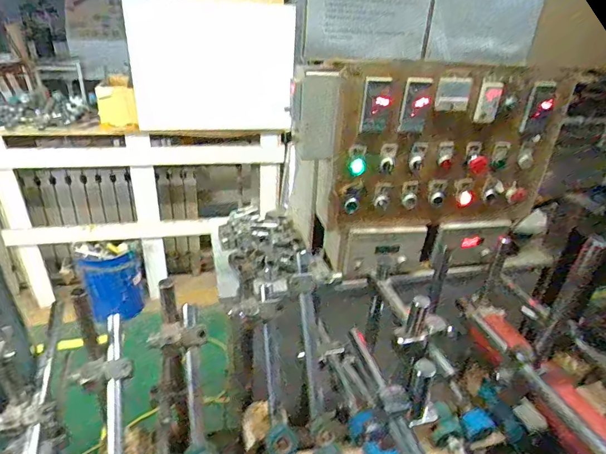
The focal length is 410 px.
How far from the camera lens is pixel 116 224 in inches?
86.16

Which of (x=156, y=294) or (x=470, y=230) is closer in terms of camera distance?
(x=470, y=230)

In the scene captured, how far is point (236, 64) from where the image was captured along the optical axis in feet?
6.364

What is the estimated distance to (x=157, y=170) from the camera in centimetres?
225.5

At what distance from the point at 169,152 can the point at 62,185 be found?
550 millimetres

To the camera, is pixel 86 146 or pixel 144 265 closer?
pixel 86 146

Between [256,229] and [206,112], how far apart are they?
1.269 m

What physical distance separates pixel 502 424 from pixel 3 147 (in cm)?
217.6

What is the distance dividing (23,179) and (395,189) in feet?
6.319

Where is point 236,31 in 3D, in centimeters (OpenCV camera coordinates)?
(-29.4, -87.1, 184.9)

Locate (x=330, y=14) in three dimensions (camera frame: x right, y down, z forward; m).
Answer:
(0.045, -0.355, 0.693)

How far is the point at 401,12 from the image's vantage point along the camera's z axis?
0.729 metres

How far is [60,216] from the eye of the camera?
2.132 metres

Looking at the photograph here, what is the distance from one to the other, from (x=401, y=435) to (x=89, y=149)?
81.75 inches

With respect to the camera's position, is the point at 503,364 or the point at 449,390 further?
the point at 449,390

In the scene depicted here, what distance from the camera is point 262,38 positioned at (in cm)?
179.6

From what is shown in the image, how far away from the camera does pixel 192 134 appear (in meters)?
2.173

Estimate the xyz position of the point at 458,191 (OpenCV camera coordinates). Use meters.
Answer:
(0.340, -0.079, 0.910)

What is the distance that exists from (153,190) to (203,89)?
0.604 m

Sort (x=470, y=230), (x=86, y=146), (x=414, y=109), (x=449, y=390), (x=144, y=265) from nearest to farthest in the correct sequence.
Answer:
(x=449, y=390) < (x=414, y=109) < (x=470, y=230) < (x=86, y=146) < (x=144, y=265)

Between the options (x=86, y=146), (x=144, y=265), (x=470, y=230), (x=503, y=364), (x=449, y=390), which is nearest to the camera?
(x=503, y=364)

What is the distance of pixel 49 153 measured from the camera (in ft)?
6.623

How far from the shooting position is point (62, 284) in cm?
226.6
